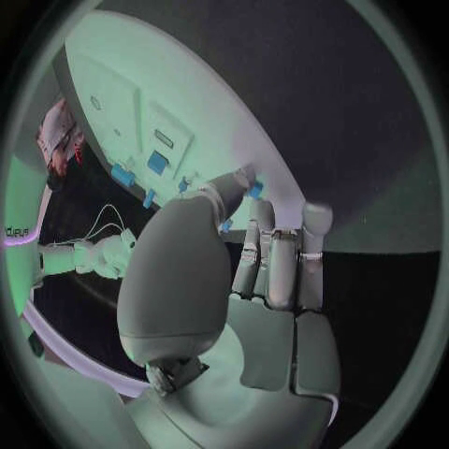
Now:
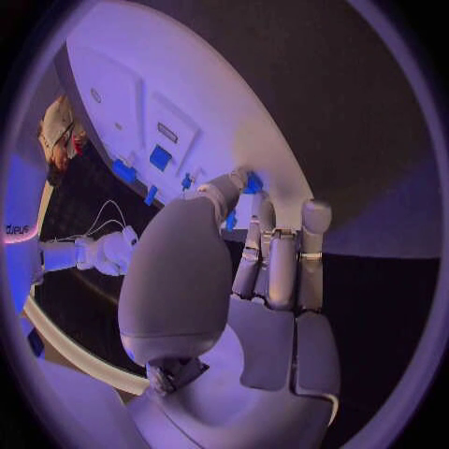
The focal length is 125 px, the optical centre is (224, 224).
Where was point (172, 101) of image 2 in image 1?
[168, 109]
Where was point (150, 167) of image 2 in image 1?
[147, 172]
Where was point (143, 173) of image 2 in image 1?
[141, 177]
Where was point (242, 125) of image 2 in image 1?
[235, 131]
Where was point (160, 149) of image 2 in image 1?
[157, 154]
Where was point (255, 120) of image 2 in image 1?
[247, 126]
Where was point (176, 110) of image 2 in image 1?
[172, 118]
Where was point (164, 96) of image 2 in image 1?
[160, 105]
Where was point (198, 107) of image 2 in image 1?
[193, 114]
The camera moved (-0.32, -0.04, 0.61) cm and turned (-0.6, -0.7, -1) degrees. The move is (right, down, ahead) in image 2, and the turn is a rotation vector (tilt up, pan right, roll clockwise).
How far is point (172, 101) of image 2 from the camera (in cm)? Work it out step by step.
In image 1: (168, 109)
Lens distortion: too large to triangulate
Depth by eye ≈ 8.4 cm
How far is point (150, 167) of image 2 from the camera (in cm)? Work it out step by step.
In image 1: (147, 172)
Lens distortion: too large to triangulate
Depth by eye ≈ 21.3 cm
